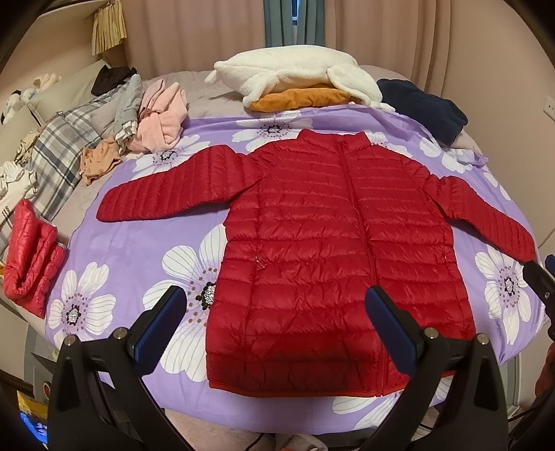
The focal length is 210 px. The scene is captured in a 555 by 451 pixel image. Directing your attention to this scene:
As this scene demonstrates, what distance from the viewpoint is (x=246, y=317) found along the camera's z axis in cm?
24.0

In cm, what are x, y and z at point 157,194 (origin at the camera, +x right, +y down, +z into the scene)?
(-25.6, -6.8, 39.9)

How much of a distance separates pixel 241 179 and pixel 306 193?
12.0 centimetres

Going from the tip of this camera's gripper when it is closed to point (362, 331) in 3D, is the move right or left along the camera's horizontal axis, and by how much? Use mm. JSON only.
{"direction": "right", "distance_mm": 95}

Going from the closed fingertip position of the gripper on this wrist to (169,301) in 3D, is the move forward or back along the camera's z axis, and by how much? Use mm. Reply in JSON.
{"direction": "back", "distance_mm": 42}

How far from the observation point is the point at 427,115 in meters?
0.484

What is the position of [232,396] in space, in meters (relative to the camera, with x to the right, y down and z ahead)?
(-0.053, 0.201, 0.188)

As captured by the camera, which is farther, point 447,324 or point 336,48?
point 336,48

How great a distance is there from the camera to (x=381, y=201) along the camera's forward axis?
35.3cm

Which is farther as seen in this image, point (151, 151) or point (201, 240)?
point (151, 151)

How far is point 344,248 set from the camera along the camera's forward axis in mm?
282

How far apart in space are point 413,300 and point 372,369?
0.110 meters

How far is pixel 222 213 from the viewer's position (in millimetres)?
381

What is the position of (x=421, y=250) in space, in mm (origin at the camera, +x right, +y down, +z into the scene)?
(231, 38, 283)

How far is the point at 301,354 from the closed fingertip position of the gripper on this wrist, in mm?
130

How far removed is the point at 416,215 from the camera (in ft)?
1.057

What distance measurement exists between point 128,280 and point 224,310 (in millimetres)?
196

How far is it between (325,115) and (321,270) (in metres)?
0.477

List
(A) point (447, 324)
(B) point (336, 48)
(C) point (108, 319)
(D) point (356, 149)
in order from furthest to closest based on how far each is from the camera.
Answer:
(B) point (336, 48) > (D) point (356, 149) > (C) point (108, 319) > (A) point (447, 324)

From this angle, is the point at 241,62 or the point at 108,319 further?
the point at 241,62

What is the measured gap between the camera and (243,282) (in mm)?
275

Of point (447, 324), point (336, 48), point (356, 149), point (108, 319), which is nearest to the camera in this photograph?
point (447, 324)

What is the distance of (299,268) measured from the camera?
27.8cm

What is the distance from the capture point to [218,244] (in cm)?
33.7

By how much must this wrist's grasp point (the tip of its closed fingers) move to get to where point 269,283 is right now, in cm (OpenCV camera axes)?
(-1.0, 4.0, 14.1)

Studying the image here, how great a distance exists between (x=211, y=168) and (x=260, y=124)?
0.953 feet

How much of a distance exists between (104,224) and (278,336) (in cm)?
45.2
